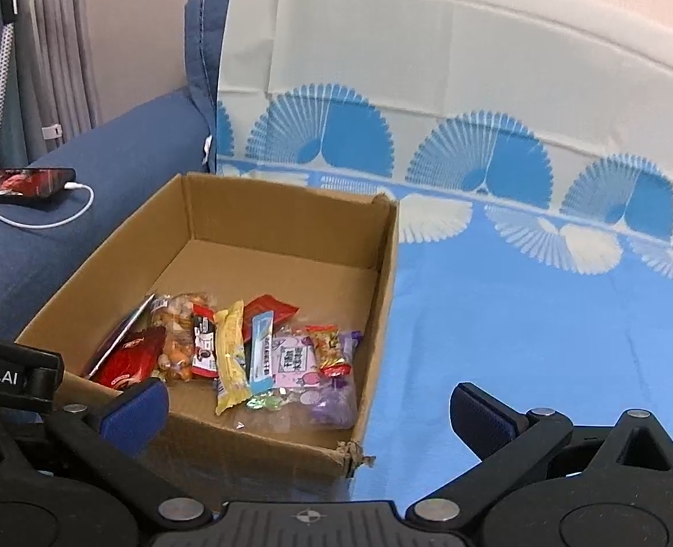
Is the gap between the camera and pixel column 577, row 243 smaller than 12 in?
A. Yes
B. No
B
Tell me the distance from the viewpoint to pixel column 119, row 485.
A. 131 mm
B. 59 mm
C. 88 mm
B
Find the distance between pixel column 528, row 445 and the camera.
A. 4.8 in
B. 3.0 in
B
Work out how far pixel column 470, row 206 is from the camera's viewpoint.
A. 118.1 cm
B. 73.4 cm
B
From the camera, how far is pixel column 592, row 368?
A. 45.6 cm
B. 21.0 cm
A
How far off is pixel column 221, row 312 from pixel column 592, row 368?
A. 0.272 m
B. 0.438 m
B
